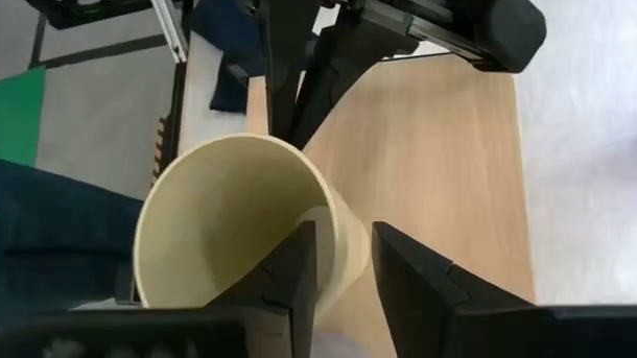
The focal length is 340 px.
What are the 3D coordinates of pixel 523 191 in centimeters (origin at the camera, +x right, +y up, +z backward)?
(12.7, -0.8, -20.8)

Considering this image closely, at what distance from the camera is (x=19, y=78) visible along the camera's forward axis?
1.90 meters

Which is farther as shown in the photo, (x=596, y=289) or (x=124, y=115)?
(x=124, y=115)

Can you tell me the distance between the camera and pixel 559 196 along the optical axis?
0.34m

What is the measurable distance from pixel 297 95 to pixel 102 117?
1854mm

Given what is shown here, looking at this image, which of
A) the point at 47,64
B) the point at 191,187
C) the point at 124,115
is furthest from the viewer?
the point at 47,64

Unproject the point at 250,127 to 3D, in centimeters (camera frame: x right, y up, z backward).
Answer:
(-5.5, 4.1, -27.4)

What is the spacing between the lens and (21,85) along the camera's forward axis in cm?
187.9

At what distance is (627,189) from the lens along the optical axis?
320mm

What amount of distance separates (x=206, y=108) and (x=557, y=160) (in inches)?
17.10

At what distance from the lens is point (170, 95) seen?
52.0 centimetres

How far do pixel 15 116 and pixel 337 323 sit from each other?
2345mm

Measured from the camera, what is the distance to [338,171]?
246 mm

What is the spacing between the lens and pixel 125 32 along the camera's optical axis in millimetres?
1783

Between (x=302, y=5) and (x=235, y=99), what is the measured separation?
0.35m

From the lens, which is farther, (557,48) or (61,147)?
(61,147)

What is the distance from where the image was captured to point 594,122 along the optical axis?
1.117 feet

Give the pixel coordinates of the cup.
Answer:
[238, 225]
